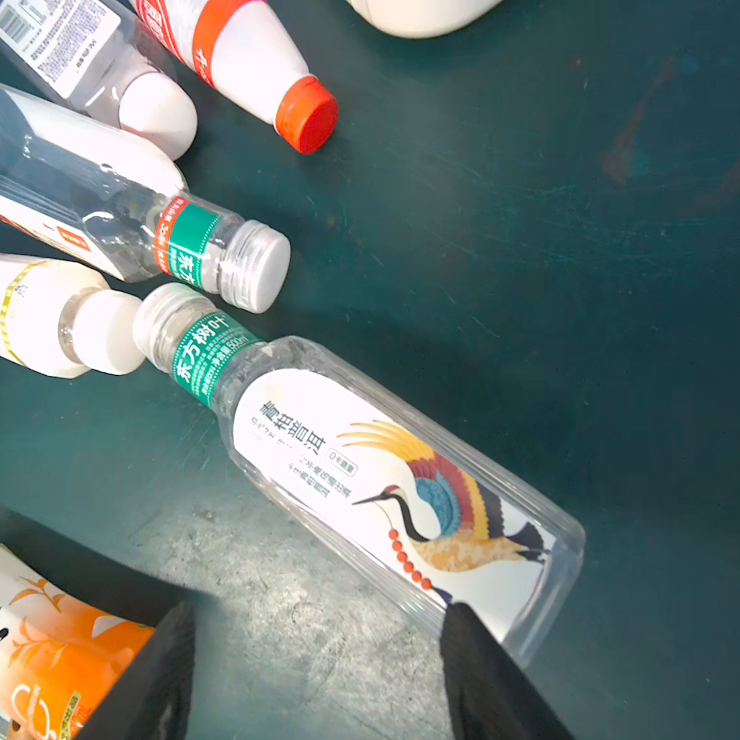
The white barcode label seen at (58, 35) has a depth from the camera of twenty-six centimetres.
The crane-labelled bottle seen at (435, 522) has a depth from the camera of fifteen centimetres.
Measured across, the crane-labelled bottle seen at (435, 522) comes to six centimetres.
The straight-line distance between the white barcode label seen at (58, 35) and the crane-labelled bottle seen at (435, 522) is thirty-one centimetres.
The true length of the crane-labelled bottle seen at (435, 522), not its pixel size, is twenty centimetres.
